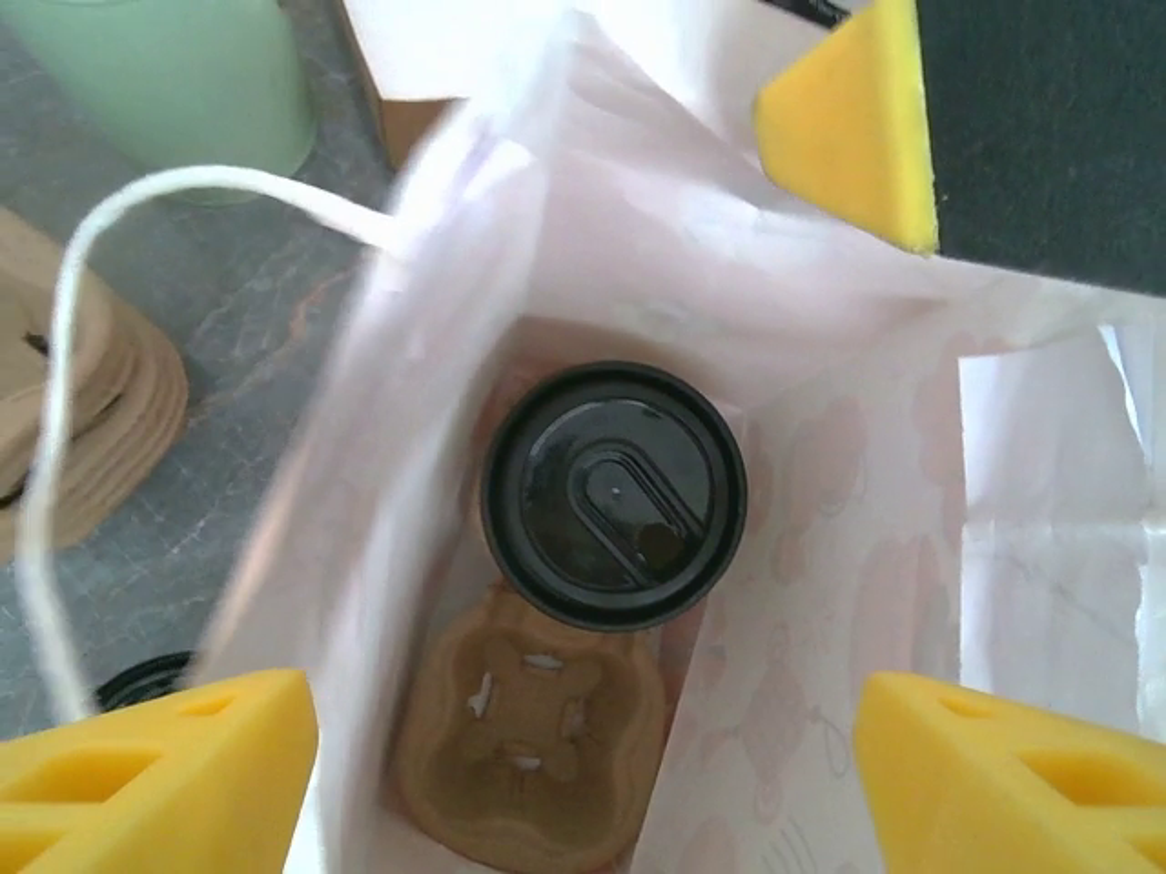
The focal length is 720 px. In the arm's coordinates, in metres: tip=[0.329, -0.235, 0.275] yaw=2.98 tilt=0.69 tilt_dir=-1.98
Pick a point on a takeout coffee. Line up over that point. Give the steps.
Takeout coffee: pixel (613, 496)
Where the gripper would land: (488, 627)
Gap right in the image ~ 0.032 m
Gap up in the image ~ 0.044 m
Image right, in the arm's axes = (cos(yaw), sin(yaw)) = (cos(2.98), sin(2.98)) = (-0.987, 0.161)
Image up, in the arm's axes = (-sin(yaw), cos(yaw)) = (-0.161, -0.987)
Move = gap right * image right + gap up * image up = 0.032 * (-0.987, 0.161) + 0.044 * (-0.161, -0.987) = (-0.039, -0.038) m
Goal = tip + move = (0.329, -0.235) + (-0.039, -0.038) = (0.290, -0.273) m
Distance to move = sqrt((-0.039)**2 + (-0.038)**2) = 0.054 m
Lined up to begin with (within 0.02 m)? 0.054 >= 0.02, so no
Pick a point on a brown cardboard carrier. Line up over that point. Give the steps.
Brown cardboard carrier: pixel (529, 720)
Where the gripper would land: (488, 627)
Gap right in the image ~ 0.019 m
Gap up in the image ~ -0.041 m
Image right, in the arm's axes = (cos(yaw), sin(yaw)) = (cos(2.98), sin(2.98)) = (-0.987, 0.161)
Image up, in the arm's axes = (-sin(yaw), cos(yaw)) = (-0.161, -0.987)
Move = gap right * image right + gap up * image up = 0.019 * (-0.987, 0.161) + (-0.041) * (-0.161, -0.987) = (-0.012, 0.044) m
Goal = tip + move = (0.329, -0.235) + (-0.012, 0.044) = (0.317, -0.191) m
Distance to move = sqrt((-0.012)**2 + 0.044**2) = 0.046 m
Lined up to begin with (within 0.02 m)? 0.046 >= 0.02, so no
